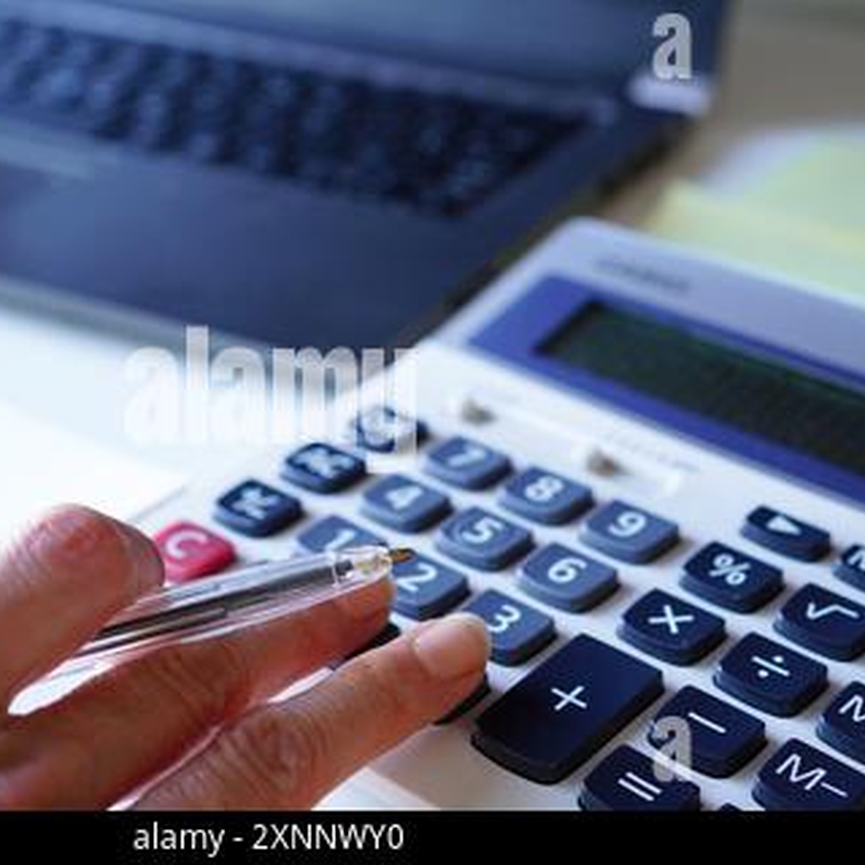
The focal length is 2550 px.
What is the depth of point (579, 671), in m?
0.345
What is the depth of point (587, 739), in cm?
33.2
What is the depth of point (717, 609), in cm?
35.7
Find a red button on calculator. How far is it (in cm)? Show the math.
Pixel: (193, 552)
Endpoints: (152, 539), (233, 558)
Span in pixels = sqrt((233 - 152)**2 + (558 - 539)**2) = 83 px
Actual span ~ 1.2 cm
Distance from the camera = focal length * actual span / span in pixels = 2550 * 1.2 / 83 = 36.9 cm
